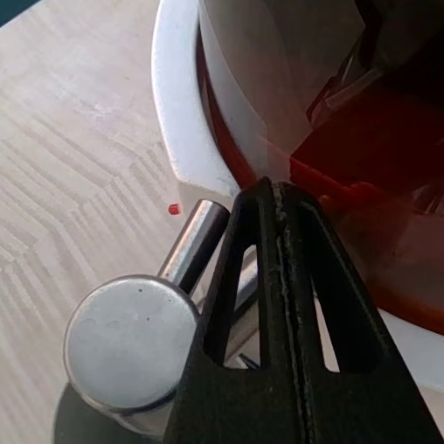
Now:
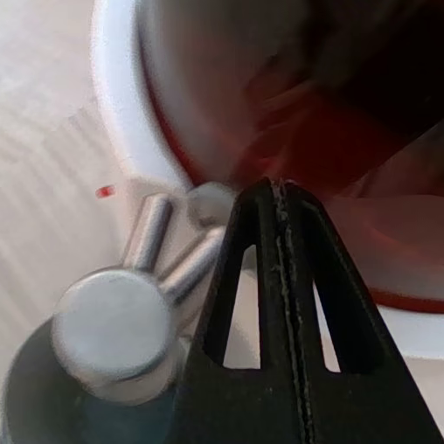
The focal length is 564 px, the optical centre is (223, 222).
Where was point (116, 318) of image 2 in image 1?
[131, 335]
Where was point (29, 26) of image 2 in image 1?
[124, 55]
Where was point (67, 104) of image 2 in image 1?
[156, 129]
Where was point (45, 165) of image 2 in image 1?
[131, 189]
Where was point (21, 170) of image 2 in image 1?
[108, 194]
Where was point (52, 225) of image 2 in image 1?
[134, 248]
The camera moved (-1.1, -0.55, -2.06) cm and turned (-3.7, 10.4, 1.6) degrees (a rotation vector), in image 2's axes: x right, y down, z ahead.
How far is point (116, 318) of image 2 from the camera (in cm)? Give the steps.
Same point in image 1: (131, 335)
Lens distortion: small
With the camera's turn undone = (131, 335) rotated by (3.7, -10.4, -1.6) degrees = (26, 306)
Shift in x = 26 - 116 = -90 px
Pixels from centre = 26 - 223 = -197 px
Depth = (focal length · move right - pixels from centre · move ahead) / shift = (564 · (-1.1) - (-197) · (-2.06)) / (-90) = (-620.4 - 405.82) / (-90) = -1026.22 / (-90) = 11.4 cm
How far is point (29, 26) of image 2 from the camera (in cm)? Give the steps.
Same point in image 1: (124, 55)
Lens distortion: small
With the camera's turn undone = (124, 55) rotated by (3.7, -10.4, -1.6) degrees = (5, 9)
Shift in x = 5 - 29 = -24 px
Pixels from centre = 5 - 223 = -218 px
Depth = (focal length · move right - pixels from centre · move ahead) / shift = (564 · (-1.1) - (-218) · (-2.06)) / (-24) = (-620.4 - 449.08) / (-24) = -1069.48 / (-24) = 44.6 cm
